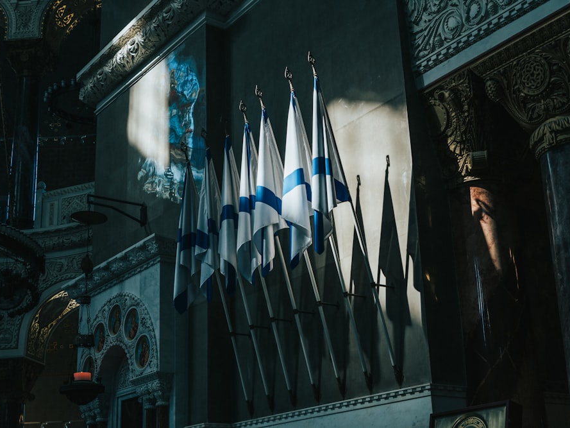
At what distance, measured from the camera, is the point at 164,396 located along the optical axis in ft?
29.0

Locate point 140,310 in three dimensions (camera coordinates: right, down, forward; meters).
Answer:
(-1.72, 1.15, 9.52)

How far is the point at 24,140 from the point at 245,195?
10.0 metres

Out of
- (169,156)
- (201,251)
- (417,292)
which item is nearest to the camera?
(417,292)

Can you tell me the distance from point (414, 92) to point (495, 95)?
851mm

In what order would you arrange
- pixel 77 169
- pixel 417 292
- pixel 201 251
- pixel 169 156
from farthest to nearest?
1. pixel 77 169
2. pixel 169 156
3. pixel 201 251
4. pixel 417 292

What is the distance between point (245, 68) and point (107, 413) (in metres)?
4.68

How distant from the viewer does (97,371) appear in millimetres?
10220

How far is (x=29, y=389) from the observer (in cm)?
1701

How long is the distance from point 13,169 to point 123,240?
6.80 metres

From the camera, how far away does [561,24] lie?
6.12 m

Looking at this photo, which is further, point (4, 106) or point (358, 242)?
point (4, 106)

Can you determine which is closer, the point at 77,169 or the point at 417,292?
the point at 417,292

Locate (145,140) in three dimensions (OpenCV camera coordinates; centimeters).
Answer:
(-187, -98, 1075)

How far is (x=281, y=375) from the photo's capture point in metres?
8.02

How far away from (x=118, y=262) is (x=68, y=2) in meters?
9.41

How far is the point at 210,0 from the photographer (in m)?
9.92

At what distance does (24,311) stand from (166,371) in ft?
28.2

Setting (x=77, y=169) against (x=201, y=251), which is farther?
(x=77, y=169)

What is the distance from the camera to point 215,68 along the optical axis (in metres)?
9.89

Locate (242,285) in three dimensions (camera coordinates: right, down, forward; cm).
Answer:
(-45, 76, 849)

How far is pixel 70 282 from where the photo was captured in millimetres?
10998

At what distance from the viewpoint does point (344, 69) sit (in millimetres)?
7883
